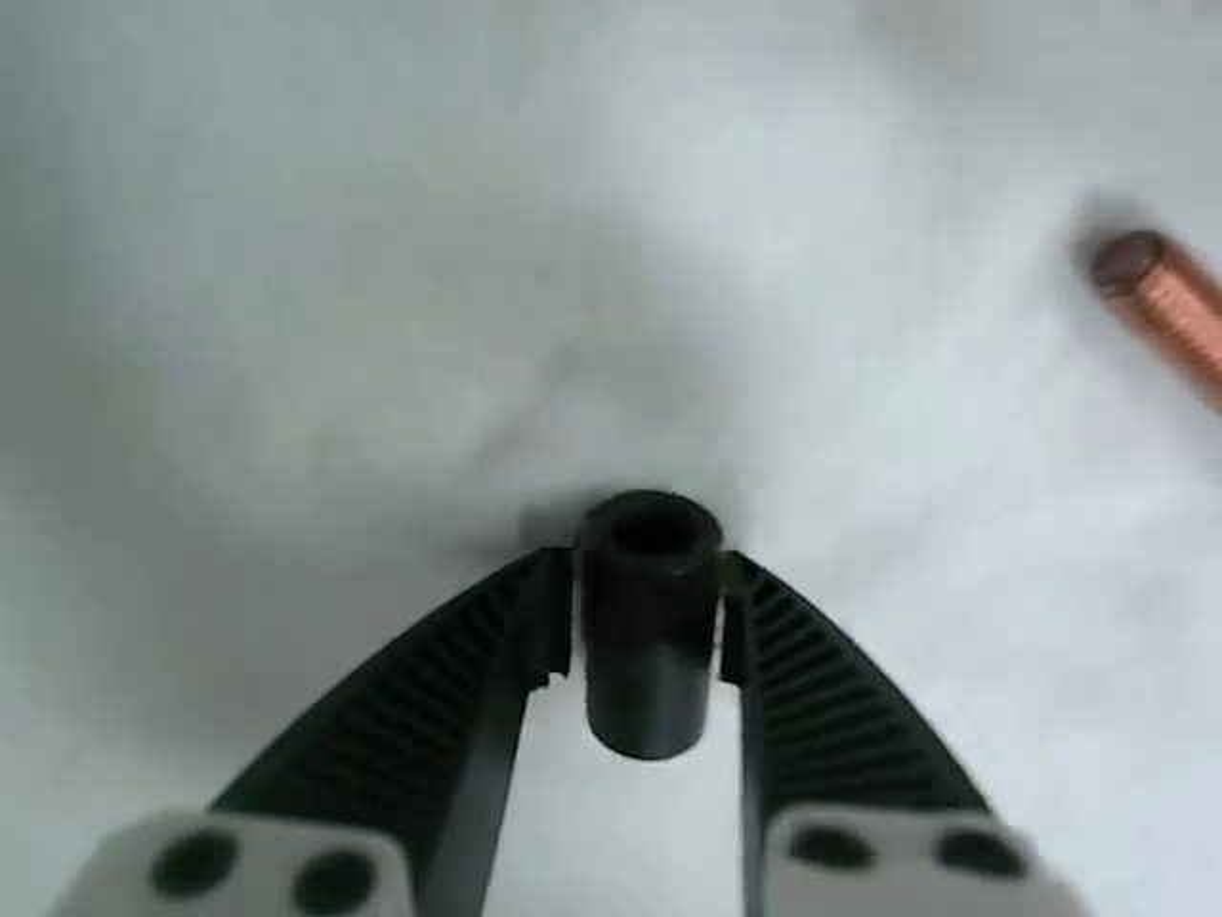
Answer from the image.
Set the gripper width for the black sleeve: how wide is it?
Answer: Something like 1.9 cm.
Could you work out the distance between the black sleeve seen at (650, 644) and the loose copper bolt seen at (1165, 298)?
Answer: Estimated: 7.5 cm.
